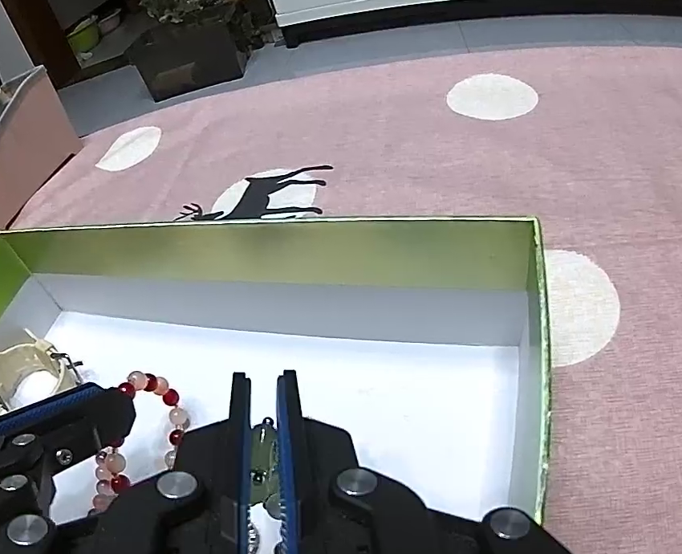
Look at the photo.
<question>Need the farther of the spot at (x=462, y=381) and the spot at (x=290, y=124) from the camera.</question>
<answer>spot at (x=290, y=124)</answer>
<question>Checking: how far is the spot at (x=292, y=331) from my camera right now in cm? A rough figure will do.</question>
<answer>23</answer>
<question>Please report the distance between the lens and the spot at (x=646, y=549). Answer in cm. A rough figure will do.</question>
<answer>13</answer>
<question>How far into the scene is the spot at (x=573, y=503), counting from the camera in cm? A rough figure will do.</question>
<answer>16</answer>
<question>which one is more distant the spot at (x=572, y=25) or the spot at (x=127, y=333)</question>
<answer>spot at (x=572, y=25)</answer>
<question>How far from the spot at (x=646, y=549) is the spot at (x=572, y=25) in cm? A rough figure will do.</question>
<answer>172</answer>
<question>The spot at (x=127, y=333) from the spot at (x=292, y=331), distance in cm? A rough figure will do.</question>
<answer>10</answer>
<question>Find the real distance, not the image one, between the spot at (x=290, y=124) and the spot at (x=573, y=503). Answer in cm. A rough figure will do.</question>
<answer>33</answer>
